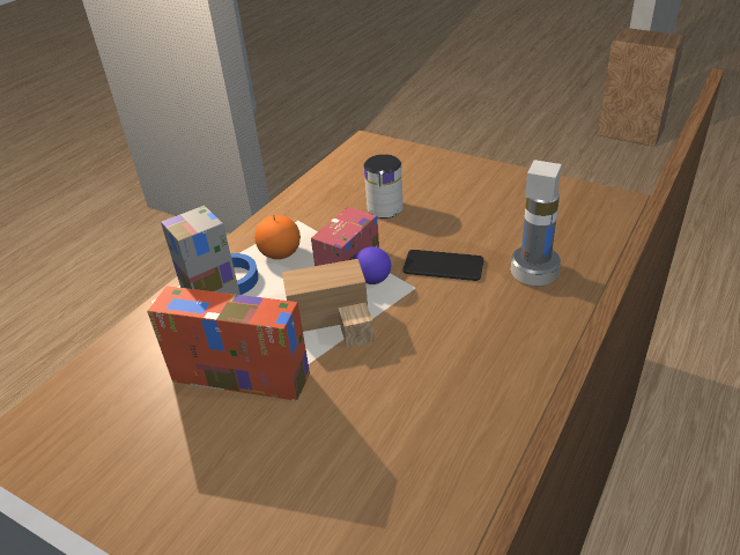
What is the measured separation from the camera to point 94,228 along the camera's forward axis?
267.1 cm

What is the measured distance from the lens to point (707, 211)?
2.513m

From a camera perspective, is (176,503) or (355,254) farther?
(355,254)

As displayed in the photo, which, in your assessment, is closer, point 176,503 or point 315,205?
point 176,503

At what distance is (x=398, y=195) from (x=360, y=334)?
0.377 metres

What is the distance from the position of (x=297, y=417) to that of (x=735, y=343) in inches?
60.87

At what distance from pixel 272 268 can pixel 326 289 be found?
21.8 centimetres

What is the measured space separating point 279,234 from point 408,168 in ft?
1.376

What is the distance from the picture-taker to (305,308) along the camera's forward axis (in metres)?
1.095

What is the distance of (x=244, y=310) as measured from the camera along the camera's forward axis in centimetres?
95.1

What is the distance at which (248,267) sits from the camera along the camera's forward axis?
1.258 metres

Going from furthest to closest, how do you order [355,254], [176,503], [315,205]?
[315,205] > [355,254] > [176,503]

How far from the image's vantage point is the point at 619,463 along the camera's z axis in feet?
5.521

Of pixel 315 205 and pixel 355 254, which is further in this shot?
pixel 315 205

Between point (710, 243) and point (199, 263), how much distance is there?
1978mm

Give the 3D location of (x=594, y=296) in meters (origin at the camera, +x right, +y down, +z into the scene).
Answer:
(0.384, 0.033, 1.147)

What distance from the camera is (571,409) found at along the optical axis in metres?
0.621

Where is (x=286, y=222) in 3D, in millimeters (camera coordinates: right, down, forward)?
(-154, -101, 1249)

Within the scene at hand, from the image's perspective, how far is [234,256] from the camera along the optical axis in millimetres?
1262

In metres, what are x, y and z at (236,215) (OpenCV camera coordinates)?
(-0.489, -0.227, 2.500)

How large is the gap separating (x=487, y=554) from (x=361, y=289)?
620mm

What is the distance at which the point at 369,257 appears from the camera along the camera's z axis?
1.168 meters

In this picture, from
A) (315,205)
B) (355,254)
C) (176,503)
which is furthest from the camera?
(315,205)
